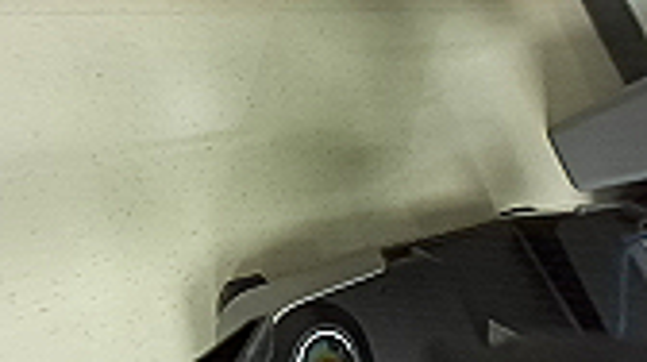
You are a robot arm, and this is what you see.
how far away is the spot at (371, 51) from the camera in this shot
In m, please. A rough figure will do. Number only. 0.83
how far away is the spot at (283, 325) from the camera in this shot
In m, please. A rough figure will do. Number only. 0.31
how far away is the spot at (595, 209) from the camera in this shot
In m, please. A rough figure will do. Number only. 0.51
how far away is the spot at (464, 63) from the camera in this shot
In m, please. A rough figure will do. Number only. 0.94
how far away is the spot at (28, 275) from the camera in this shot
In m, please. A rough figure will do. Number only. 0.49
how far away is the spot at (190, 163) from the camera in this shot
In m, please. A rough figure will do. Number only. 0.61
